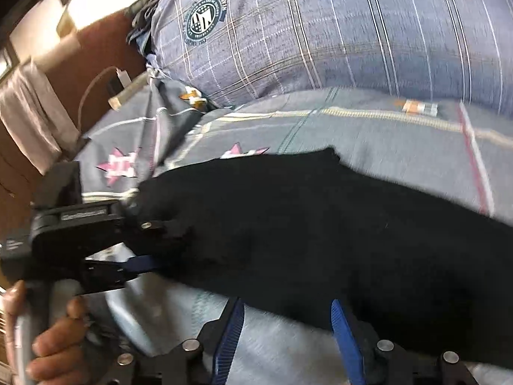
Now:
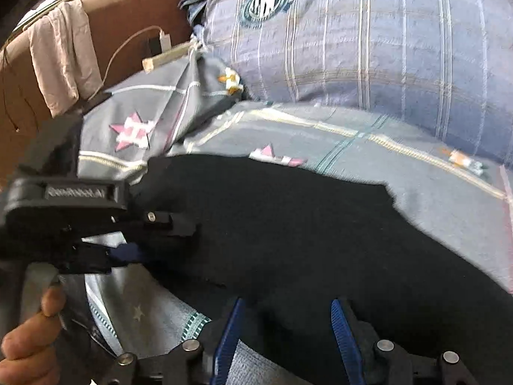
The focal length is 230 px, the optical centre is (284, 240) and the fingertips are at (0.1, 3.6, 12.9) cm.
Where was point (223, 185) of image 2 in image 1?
[203, 186]
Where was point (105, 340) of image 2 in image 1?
[132, 343]
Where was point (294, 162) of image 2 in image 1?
[259, 151]
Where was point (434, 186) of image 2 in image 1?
[388, 137]
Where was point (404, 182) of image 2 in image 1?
[358, 141]
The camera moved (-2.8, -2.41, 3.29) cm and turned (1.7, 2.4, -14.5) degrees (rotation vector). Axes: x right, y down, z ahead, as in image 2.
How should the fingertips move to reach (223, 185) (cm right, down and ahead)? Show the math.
Same point in image 1: (203, 186)
Lens distortion: too large to triangulate
Depth by eye: about 21.6 cm
Right of the camera: about -6.0 cm
Down from the camera: about -5.4 cm
Offset = (right, down, depth) - fingertips = (-6.0, -5.4, 21.6) - (0.1, 3.6, 12.9) = (-6.1, -9.0, 8.7) cm
Between the fingers? no
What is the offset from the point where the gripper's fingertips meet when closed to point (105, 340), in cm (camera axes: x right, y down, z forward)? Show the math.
Same point in image 1: (132, 343)
Lens distortion: too large to triangulate
Depth by eye: about 16.3 cm
Right of the camera: about -18.3 cm
Down from the camera: about 10.2 cm
Offset = (right, down, depth) - fingertips = (-18.3, 10.2, 16.3) - (0.1, 3.6, 12.9) = (-18.4, 6.6, 3.4) cm
Between the fingers? no
